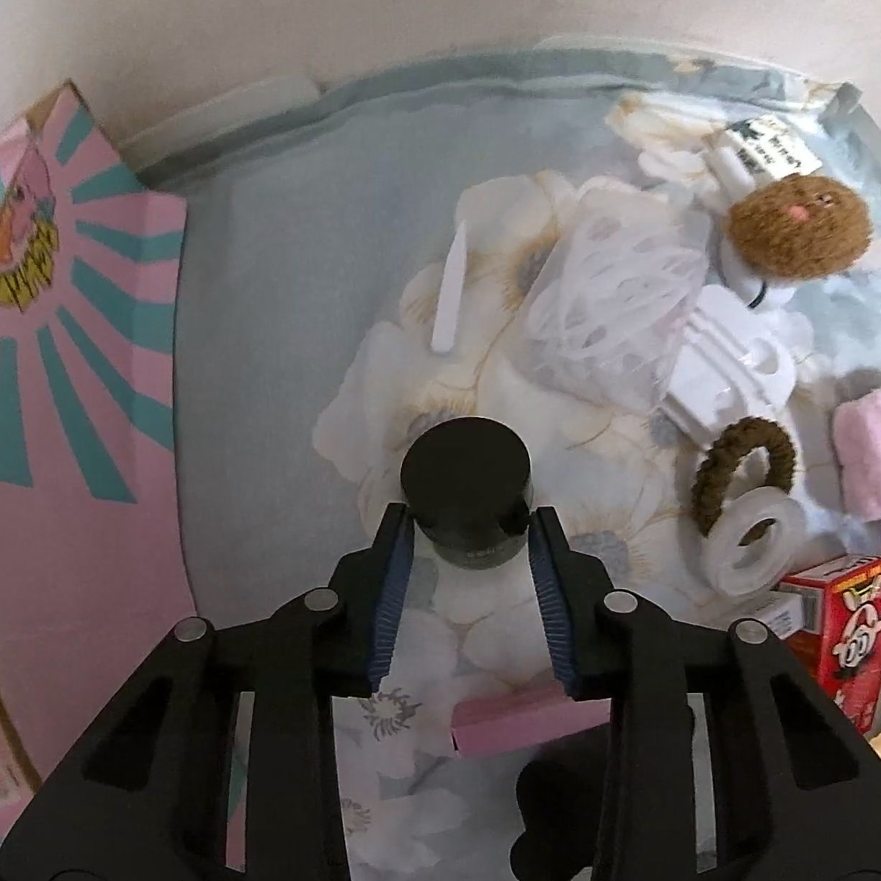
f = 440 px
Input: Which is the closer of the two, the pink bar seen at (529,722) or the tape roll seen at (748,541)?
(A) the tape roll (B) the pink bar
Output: B
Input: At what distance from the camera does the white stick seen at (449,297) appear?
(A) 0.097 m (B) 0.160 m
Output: B
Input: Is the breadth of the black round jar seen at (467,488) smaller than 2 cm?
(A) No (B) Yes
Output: A
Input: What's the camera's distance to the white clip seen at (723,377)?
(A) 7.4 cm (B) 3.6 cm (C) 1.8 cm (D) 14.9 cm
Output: D
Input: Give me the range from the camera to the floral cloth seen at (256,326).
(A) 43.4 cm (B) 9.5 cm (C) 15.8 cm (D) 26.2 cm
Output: C
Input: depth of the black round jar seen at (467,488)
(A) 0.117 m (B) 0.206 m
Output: A
